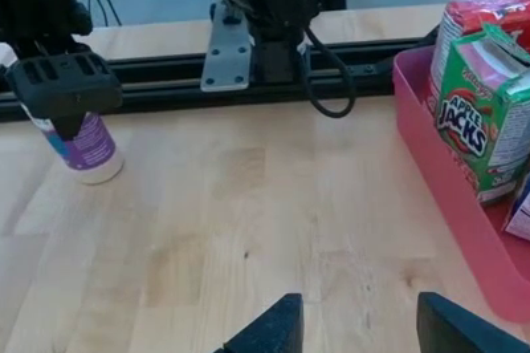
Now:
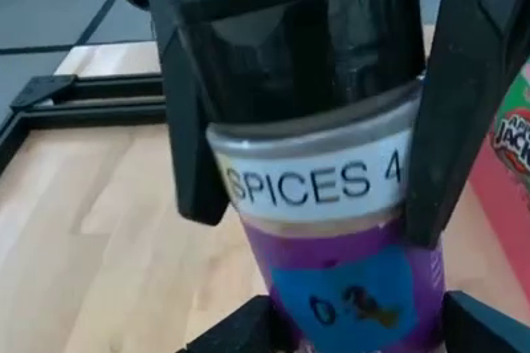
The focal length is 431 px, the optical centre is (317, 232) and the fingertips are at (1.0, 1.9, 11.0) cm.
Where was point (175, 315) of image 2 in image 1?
[122, 313]
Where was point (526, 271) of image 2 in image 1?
[472, 248]
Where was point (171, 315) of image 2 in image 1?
[117, 313]
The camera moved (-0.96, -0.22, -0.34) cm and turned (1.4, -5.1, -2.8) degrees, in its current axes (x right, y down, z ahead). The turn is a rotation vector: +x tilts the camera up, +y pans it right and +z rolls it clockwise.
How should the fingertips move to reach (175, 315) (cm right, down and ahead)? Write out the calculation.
Match in image 1: (122, 313)
Lens distortion: small, but there's too little parallax to triangulate reliably
Estimated depth ≈ 32.5 cm
Right of the camera = (x - centre x) * depth / focal length = (175 - 317) * 32.5 / 431 = -10.7 cm
Down from the camera = (y - centre y) * depth / focal length = (315 - 232) * 32.5 / 431 = 6.3 cm
From the fingertips = (right, down, depth) - fingertips = (-10.7, 6.3, 32.5) - (1.0, 1.9, 11.0) = (-11.7, 4.4, 21.5) cm
Would the fingertips close on that exact spot? no
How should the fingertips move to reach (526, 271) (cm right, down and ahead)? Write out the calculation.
Match in image 1: (472, 248)
Lens distortion: small, but there's too little parallax to triangulate reliably
Estimated depth ≈ 29.6 cm
Right of the camera = (x - centre x) * depth / focal length = (526 - 317) * 29.6 / 431 = 14.4 cm
Down from the camera = (y - centre y) * depth / focal length = (271 - 232) * 29.6 / 431 = 2.7 cm
From the fingertips = (right, down, depth) - fingertips = (14.4, 2.7, 29.6) - (1.0, 1.9, 11.0) = (13.4, 0.8, 18.6) cm
Would the fingertips close on that exact spot? no
